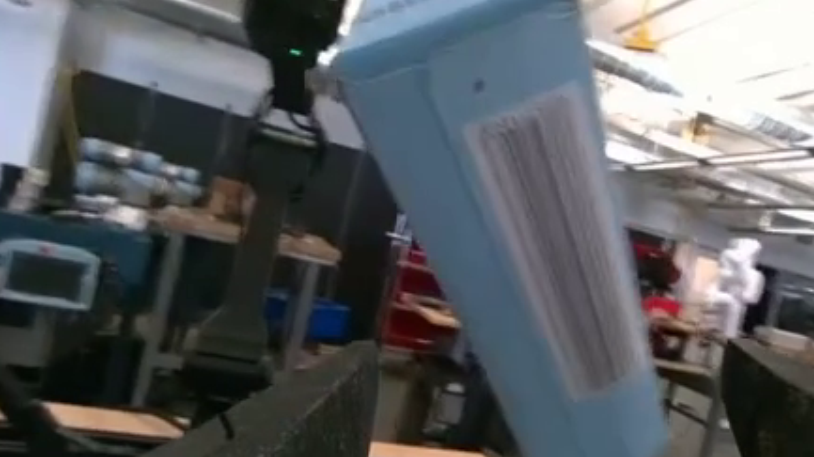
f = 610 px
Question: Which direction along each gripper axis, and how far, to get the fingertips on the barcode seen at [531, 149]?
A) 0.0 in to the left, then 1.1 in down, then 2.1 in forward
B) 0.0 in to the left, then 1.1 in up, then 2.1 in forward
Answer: B) 0.0 in to the left, then 1.1 in up, then 2.1 in forward

